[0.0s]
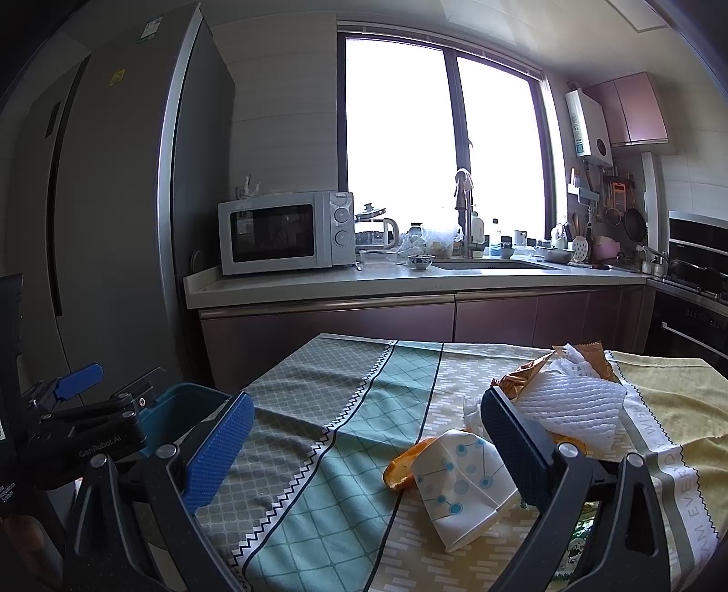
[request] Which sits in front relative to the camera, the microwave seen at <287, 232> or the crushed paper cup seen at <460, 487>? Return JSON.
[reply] {"estimate": "crushed paper cup"}
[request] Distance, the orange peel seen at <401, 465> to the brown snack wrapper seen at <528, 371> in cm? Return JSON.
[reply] {"estimate_cm": 16.4}
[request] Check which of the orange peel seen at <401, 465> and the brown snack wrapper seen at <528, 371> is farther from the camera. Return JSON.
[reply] {"estimate": "brown snack wrapper"}
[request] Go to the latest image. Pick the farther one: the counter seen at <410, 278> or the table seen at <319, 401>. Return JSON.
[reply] {"estimate": "counter"}
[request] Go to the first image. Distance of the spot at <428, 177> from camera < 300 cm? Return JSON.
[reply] {"estimate": true}
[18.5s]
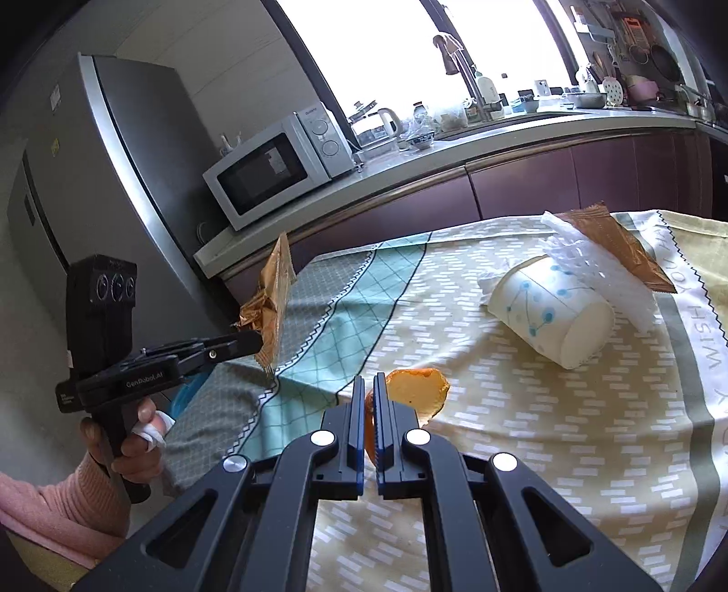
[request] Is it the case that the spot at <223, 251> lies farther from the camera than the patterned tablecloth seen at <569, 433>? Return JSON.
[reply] {"estimate": true}
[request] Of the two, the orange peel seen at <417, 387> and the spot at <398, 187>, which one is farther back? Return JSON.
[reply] {"estimate": "spot at <398, 187>"}
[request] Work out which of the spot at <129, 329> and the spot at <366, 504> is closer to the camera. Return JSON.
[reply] {"estimate": "spot at <366, 504>"}
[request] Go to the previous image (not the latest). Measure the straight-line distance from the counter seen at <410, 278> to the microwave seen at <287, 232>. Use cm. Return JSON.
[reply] {"estimate_cm": 41.5}
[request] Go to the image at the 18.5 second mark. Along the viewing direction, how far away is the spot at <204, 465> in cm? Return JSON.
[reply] {"estimate_cm": 22.5}
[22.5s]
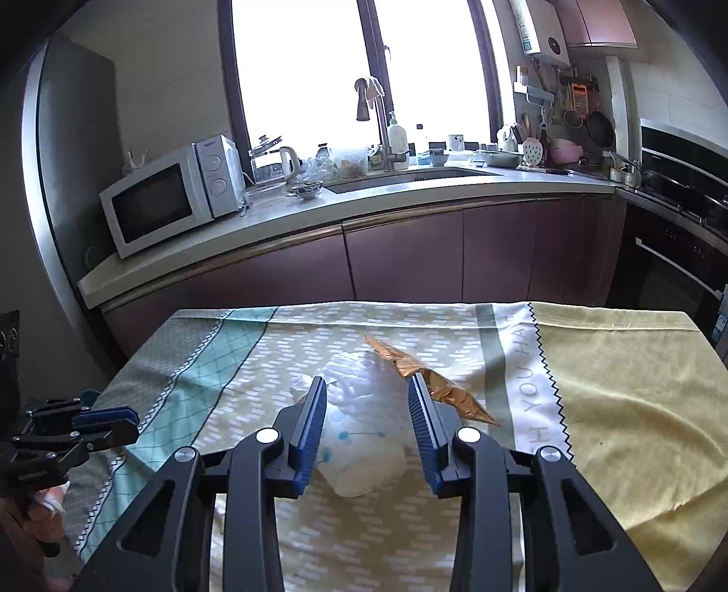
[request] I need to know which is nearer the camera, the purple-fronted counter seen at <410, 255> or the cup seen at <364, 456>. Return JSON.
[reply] {"estimate": "cup"}
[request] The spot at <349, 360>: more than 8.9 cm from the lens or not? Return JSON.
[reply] {"estimate": true}
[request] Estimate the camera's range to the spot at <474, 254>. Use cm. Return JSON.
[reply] {"estimate_cm": 80.9}
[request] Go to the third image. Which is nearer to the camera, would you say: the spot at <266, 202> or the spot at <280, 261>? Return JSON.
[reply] {"estimate": "spot at <280, 261>"}
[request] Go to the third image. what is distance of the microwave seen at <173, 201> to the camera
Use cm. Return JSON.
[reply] {"estimate_cm": 62.5}
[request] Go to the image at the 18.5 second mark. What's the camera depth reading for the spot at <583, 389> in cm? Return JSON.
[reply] {"estimate_cm": 14.0}
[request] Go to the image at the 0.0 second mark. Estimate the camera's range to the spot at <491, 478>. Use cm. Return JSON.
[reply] {"estimate_cm": 16.0}
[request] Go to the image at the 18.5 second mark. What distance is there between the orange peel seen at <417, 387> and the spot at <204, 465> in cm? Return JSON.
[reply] {"estimate_cm": 24.4}
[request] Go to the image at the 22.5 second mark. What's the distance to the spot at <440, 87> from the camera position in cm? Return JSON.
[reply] {"estimate_cm": 110.1}
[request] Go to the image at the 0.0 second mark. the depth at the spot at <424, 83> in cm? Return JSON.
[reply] {"estimate_cm": 117.6}
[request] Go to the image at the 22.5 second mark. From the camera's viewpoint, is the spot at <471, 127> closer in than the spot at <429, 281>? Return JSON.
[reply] {"estimate": false}
